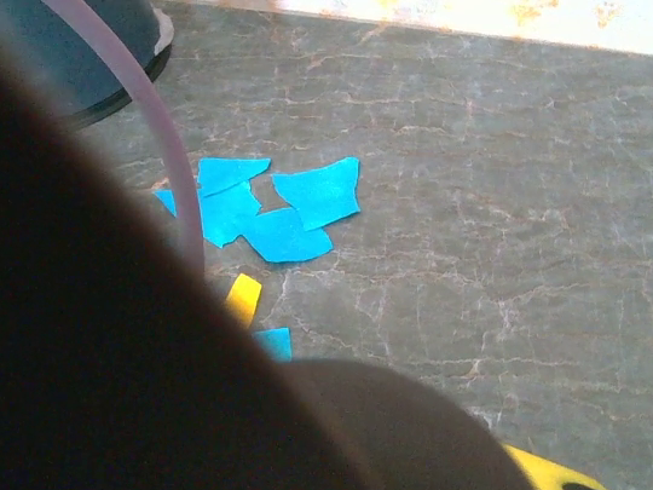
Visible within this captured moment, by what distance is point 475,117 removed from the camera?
1.330 feet

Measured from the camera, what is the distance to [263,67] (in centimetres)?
49.4

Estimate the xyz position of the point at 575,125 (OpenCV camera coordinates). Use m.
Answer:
(0.204, -0.098, 0.384)

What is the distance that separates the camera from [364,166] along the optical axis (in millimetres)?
389

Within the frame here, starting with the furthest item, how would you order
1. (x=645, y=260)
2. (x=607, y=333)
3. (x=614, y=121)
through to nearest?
(x=614, y=121) > (x=645, y=260) > (x=607, y=333)

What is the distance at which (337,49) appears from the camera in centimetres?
49.5

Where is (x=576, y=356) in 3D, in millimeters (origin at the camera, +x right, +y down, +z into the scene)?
(147, 66, 274)

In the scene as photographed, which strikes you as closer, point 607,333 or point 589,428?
point 589,428

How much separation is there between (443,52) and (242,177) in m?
0.239

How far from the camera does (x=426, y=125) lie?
0.409m

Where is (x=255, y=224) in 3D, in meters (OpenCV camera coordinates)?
(-0.055, -0.016, 0.367)

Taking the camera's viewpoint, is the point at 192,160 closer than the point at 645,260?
No

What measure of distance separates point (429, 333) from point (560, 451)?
0.311 ft

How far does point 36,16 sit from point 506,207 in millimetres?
414

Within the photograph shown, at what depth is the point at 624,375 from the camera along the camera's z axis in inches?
10.38

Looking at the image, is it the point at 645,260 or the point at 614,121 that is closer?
the point at 645,260

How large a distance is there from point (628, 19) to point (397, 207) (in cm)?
27.9

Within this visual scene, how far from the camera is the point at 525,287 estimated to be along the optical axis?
0.305 metres

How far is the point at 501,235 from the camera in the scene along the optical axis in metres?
0.332

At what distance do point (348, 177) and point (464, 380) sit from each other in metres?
0.184

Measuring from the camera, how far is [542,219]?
334 mm

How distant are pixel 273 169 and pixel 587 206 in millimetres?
244

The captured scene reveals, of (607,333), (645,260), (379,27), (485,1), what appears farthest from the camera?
(379,27)
